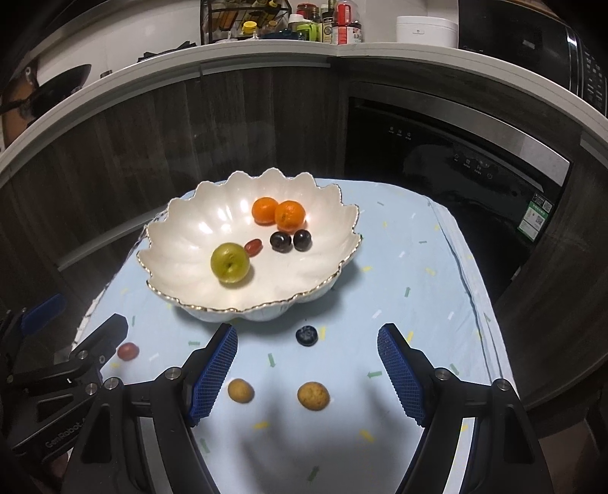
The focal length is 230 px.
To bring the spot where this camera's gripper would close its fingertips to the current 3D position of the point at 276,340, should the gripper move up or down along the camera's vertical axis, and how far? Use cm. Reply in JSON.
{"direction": "down", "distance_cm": 4.6}

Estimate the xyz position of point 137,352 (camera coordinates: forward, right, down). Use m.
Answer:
(0.208, -0.200, 0.108)

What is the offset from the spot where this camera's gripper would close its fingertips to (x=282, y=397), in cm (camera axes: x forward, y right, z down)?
(6.1, -2.4, 8.9)

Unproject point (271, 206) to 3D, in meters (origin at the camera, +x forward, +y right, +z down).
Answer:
(0.351, -0.054, -0.084)

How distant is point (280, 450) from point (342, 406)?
0.070m

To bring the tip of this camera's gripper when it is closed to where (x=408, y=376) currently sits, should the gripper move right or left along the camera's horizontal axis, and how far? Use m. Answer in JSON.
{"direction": "right", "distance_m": 0.038}

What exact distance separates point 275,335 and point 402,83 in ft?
1.886

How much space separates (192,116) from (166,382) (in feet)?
1.895

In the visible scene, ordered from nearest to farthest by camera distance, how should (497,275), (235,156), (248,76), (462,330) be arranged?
(462,330), (497,275), (248,76), (235,156)

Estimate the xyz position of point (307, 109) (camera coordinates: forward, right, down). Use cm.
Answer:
(56.9, 0.2, -43.7)

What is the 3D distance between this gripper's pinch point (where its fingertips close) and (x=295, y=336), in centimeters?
11.8

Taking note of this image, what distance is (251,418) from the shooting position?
17.3 centimetres

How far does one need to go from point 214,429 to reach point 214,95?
622 millimetres

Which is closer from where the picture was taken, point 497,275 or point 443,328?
point 443,328

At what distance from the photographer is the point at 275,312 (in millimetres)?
201

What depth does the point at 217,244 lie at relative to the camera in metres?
0.338

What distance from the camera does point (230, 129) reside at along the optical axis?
19.87 inches

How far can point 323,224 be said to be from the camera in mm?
338

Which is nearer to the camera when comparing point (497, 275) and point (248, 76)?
point (497, 275)

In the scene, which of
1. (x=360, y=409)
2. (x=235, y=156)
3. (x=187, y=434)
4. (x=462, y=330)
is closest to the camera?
(x=187, y=434)

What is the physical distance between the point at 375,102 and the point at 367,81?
6.8 centimetres

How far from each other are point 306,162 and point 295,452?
2.362 feet

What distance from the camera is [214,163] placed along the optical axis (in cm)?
54.6

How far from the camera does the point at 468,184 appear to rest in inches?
15.08

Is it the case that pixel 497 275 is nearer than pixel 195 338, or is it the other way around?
pixel 195 338

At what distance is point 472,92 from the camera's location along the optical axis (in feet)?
0.875

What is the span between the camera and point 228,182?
373 millimetres
